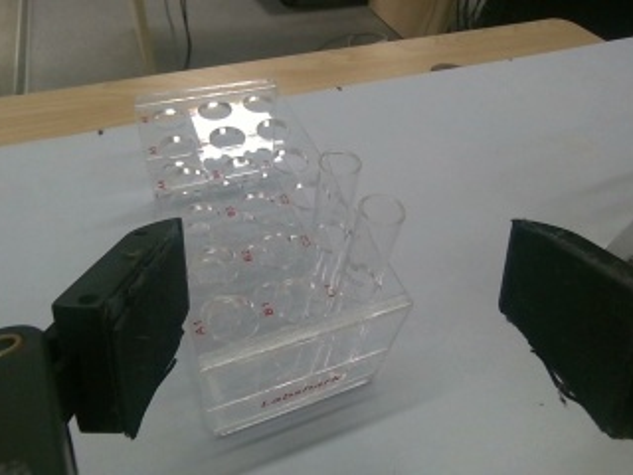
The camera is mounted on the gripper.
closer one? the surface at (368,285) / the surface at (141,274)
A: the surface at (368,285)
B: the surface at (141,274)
B: the surface at (141,274)
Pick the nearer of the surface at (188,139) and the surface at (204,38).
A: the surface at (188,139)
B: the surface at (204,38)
A: the surface at (188,139)
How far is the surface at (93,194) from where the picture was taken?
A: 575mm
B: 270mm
B: 270mm
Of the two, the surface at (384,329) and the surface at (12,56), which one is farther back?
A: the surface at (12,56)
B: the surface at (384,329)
A: the surface at (12,56)
